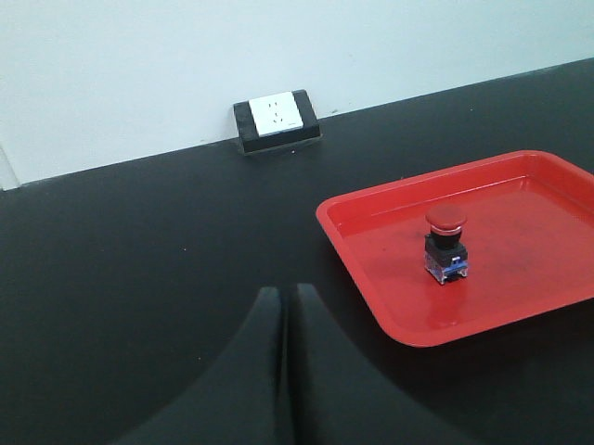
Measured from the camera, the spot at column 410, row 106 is 0.921 m away.
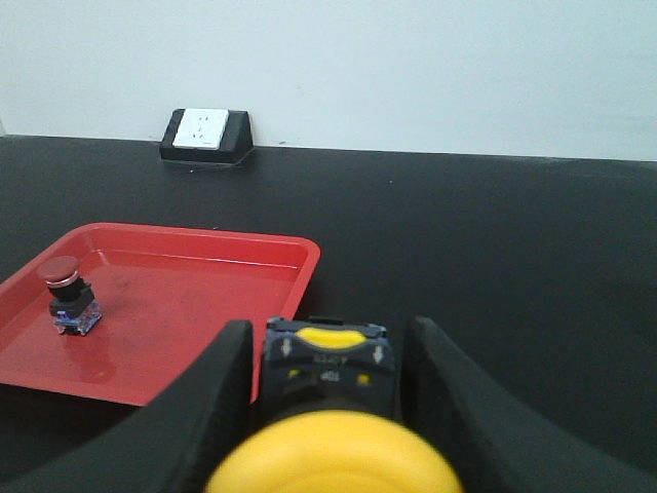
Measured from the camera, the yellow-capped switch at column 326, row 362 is 0.095 m away.
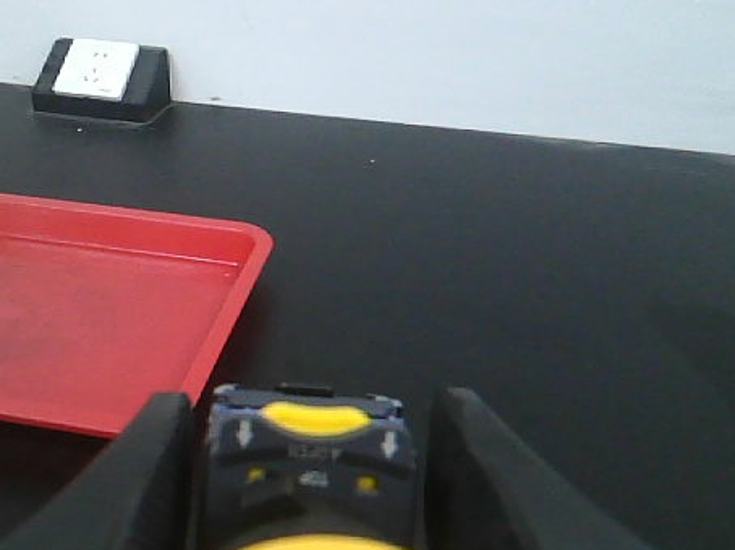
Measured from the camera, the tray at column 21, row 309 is 0.595 m away.
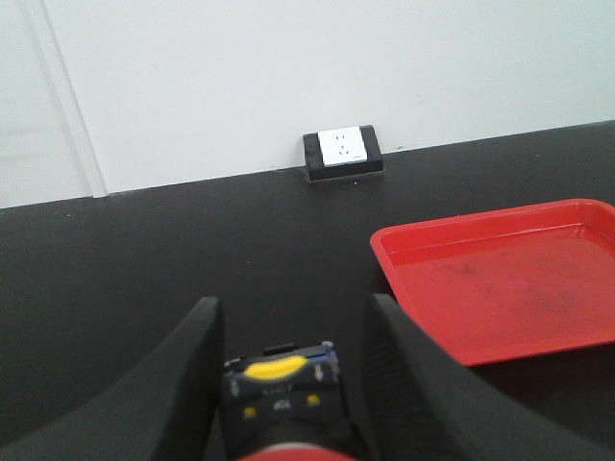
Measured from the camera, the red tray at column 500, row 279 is 0.578 m away.
